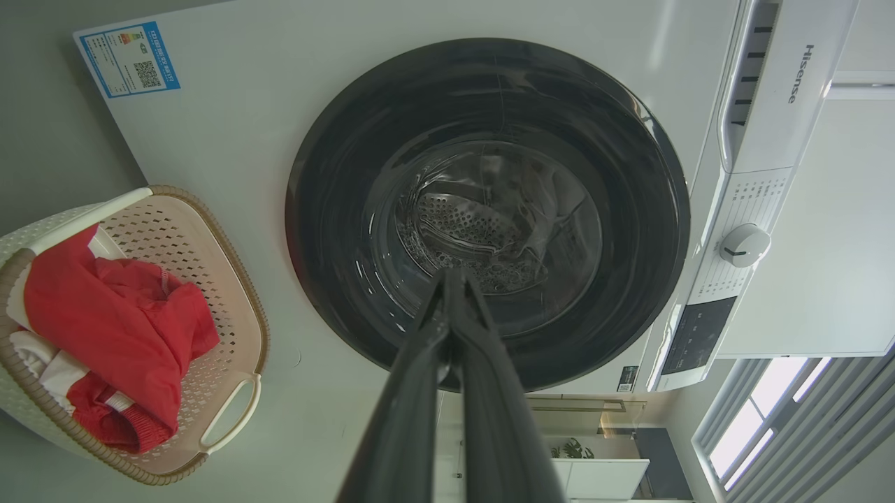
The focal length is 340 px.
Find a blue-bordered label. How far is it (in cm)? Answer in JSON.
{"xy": [126, 49], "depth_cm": 36.0}
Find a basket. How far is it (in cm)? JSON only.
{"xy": [159, 229], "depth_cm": 40.1}
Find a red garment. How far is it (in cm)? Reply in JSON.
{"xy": [113, 309], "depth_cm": 34.5}
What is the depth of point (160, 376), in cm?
36.6
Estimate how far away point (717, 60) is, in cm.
32.1
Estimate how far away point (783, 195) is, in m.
0.404
